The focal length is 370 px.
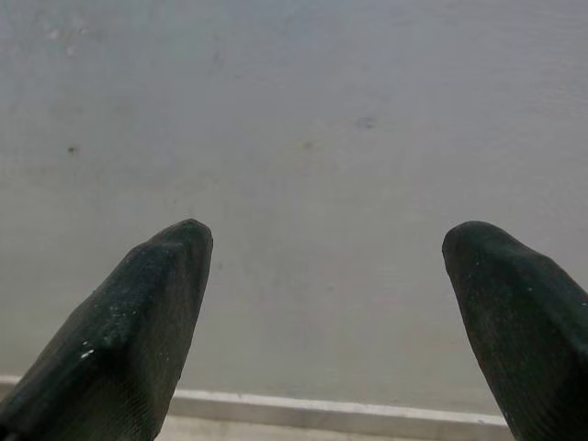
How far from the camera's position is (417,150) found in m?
0.447

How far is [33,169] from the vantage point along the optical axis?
20.27 inches

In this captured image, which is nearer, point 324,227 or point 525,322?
point 525,322

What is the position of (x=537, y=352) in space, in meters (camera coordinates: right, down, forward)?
(0.042, 0.023, 0.064)

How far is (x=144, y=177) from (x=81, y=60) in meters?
0.157

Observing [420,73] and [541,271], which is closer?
[541,271]

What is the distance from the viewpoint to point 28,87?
1.472 ft

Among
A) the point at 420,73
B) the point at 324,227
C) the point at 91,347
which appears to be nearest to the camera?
the point at 91,347

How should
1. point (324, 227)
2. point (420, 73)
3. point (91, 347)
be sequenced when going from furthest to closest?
point (324, 227) → point (420, 73) → point (91, 347)

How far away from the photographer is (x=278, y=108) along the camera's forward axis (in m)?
0.434

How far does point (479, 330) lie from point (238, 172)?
16.77 inches

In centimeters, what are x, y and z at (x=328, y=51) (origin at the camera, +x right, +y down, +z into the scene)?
(3.5, -17.8, 39.6)

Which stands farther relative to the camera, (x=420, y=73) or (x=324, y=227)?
(x=324, y=227)

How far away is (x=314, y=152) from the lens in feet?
1.511

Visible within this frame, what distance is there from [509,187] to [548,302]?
1.515 ft

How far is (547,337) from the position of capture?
0.201ft

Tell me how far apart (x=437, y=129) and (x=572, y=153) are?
0.534ft

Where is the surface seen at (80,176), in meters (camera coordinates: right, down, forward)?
(-0.303, -0.057, 0.514)

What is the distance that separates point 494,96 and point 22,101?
1.858 ft

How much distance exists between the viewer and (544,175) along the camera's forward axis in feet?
1.478

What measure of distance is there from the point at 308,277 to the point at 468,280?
49.1cm

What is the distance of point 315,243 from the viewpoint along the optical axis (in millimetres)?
535

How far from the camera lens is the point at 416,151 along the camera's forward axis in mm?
448
